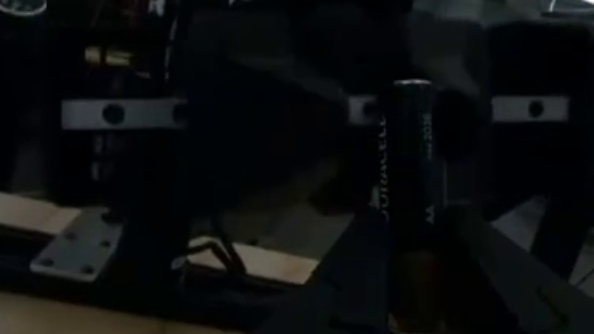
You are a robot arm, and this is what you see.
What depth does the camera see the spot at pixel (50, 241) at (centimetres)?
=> About 48.8 cm
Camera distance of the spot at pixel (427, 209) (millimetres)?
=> About 97 mm
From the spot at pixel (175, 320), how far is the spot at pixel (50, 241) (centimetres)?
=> About 13.4 cm
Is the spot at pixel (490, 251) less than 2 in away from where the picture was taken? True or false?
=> False
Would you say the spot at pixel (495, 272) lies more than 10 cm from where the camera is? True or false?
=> False
